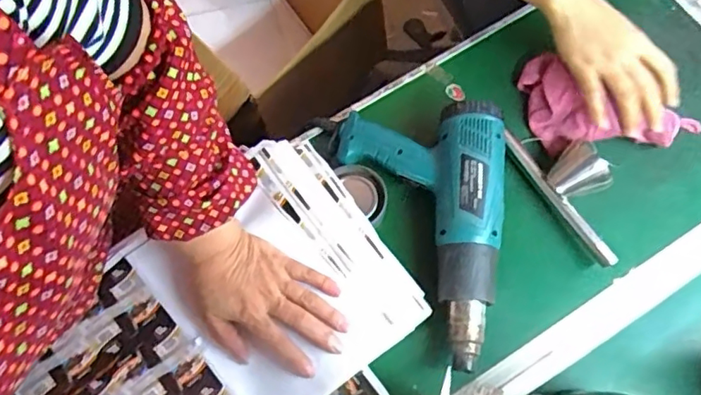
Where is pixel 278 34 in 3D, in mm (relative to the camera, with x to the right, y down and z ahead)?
(-172, -392, 1347)

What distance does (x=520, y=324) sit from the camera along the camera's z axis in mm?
615

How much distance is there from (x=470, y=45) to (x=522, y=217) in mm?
231

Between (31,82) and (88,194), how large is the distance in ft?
0.297

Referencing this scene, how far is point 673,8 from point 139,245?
714 mm

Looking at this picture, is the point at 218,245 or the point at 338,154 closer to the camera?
the point at 218,245

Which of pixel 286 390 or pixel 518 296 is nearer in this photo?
pixel 286 390

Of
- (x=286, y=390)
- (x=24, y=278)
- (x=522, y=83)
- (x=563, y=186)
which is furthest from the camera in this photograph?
(x=522, y=83)

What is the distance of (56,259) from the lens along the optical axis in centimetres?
32.8

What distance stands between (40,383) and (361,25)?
87.3cm

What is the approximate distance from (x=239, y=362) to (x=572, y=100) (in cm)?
45.9

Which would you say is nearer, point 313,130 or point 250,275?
point 250,275

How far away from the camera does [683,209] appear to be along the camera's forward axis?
0.628 m

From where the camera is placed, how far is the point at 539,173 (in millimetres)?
630

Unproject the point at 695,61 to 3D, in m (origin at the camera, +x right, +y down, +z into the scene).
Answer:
(0.429, -0.170, 0.699)

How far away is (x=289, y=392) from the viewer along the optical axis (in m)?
0.553

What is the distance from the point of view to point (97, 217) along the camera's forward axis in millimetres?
369

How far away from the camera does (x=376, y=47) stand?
1.175m

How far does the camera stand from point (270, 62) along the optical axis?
135.6cm

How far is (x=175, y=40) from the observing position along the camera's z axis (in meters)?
0.399

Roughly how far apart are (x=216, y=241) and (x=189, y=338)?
10.9cm

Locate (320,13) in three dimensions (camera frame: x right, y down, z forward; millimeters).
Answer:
(-69, -420, 1284)

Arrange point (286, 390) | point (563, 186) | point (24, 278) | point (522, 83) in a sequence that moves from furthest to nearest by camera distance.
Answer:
point (522, 83), point (563, 186), point (286, 390), point (24, 278)
